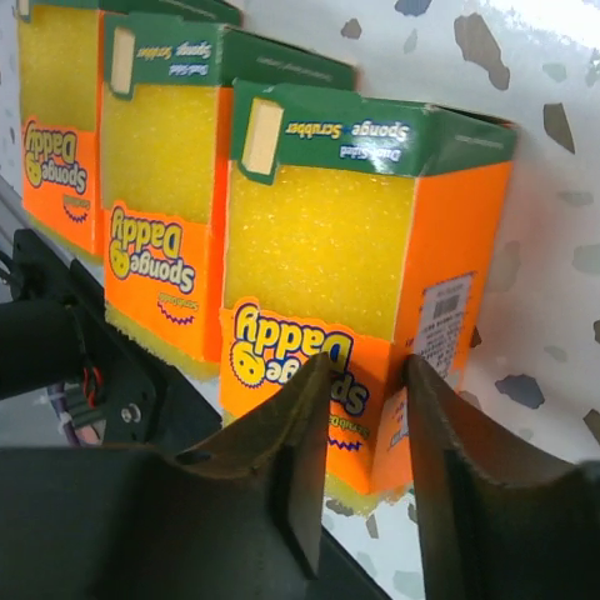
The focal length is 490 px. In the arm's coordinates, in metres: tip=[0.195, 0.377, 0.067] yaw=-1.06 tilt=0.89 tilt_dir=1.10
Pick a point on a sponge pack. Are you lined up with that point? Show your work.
Sponge pack: at (170, 71)
Spot straight below the gripper: (369, 366)
Offset right in the picture ≈ -0.069 m
Offset up in the picture ≈ 0.092 m
Picture right, in the arm's axes = (cos(yaw), sin(yaw)) = (cos(-1.06), sin(-1.06)) = (0.489, -0.872)
Picture up, in the arm's axes = (-sin(yaw), cos(yaw)) = (0.872, 0.489)
Move = offset right × picture right + offset up × picture up = -0.069 × (0.489, -0.872) + 0.092 × (0.872, 0.489) = (0.046, 0.105) m
Goal = tip + move = (0.195, 0.377) + (0.046, 0.105) = (0.241, 0.482) m
Length of the move = √(0.046² + 0.105²) = 0.115 m
Lined up (within 0.02 m)? 0.115 ≥ 0.02, so no
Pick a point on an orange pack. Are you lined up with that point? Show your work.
Orange pack: at (365, 200)
Spot straight below the gripper: (369, 366)
Offset right in the picture ≈ 0.006 m
Offset up in the picture ≈ 0.049 m
Picture right, in the arm's axes = (cos(yaw), sin(yaw)) = (cos(-1.06), sin(-1.06)) = (0.489, -0.872)
Picture up, in the arm's axes = (-sin(yaw), cos(yaw)) = (0.872, 0.489)
Move = offset right × picture right + offset up × picture up = 0.006 × (0.489, -0.872) + 0.049 × (0.872, 0.489) = (0.046, 0.019) m
Goal = tip + move = (0.195, 0.377) + (0.046, 0.019) = (0.241, 0.396) m
Length of the move = √(0.046² + 0.019²) = 0.050 m
Lined up (within 0.02 m)? 0.050 ≥ 0.02, so no
